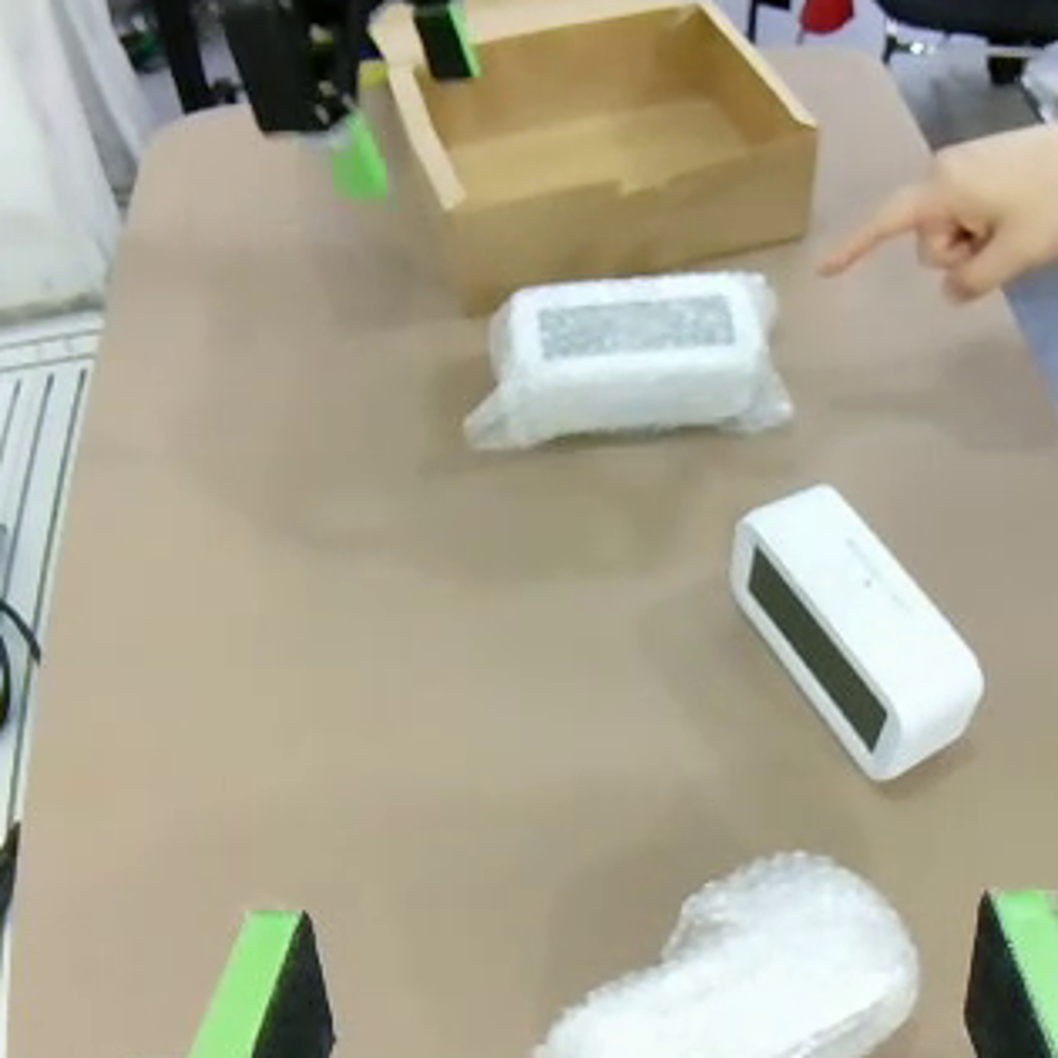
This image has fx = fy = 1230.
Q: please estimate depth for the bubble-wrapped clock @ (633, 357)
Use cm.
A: About 65.8 centimetres.
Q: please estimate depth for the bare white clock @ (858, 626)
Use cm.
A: About 53.8 centimetres.
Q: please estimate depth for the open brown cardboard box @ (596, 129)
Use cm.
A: About 87.3 centimetres.
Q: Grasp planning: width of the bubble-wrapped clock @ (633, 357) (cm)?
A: I'd estimate 9.0 centimetres.
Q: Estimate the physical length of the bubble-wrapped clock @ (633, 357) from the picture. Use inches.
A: Roughly 6.0 inches.
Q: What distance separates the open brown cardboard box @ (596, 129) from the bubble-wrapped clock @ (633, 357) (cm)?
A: Roughly 30.7 centimetres.
